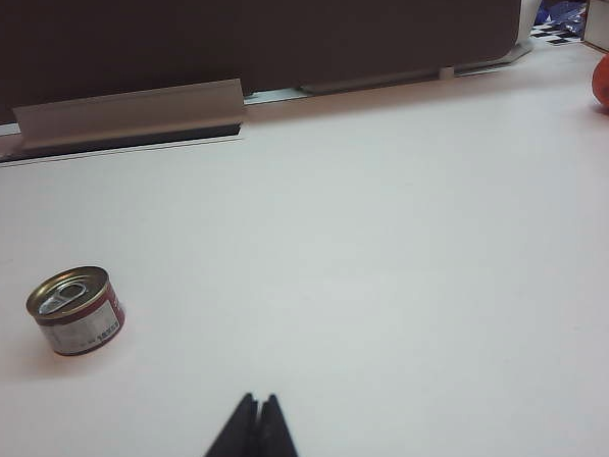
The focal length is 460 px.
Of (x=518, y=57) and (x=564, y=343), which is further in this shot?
(x=518, y=57)

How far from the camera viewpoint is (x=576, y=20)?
86.1 cm

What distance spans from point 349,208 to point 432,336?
0.17 m

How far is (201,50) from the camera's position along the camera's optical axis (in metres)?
0.71

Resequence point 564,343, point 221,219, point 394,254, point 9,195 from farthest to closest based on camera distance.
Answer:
point 9,195, point 221,219, point 394,254, point 564,343

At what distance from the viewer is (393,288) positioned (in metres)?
0.33

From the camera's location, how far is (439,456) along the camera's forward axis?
0.736ft

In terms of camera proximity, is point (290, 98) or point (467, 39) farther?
point (290, 98)

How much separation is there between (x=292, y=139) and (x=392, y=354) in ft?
1.28

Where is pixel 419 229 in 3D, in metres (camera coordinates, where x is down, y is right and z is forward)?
(0.000, 0.098, 0.393)

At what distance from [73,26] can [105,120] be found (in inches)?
5.54

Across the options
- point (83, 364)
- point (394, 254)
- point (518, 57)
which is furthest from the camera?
point (518, 57)

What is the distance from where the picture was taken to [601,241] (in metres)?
0.35

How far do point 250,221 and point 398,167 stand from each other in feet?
0.57

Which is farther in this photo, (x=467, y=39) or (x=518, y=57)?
(x=518, y=57)

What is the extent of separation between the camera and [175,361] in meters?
0.30

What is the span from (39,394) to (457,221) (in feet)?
1.09

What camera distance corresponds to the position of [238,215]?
1.495 feet

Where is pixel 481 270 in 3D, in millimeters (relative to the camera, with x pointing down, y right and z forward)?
(31, 129, 337)

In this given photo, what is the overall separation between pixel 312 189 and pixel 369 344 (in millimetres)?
226

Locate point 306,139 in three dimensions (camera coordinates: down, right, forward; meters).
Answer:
(-0.116, 0.003, 0.605)

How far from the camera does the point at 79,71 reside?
2.392 feet

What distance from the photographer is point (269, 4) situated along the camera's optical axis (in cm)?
66.9
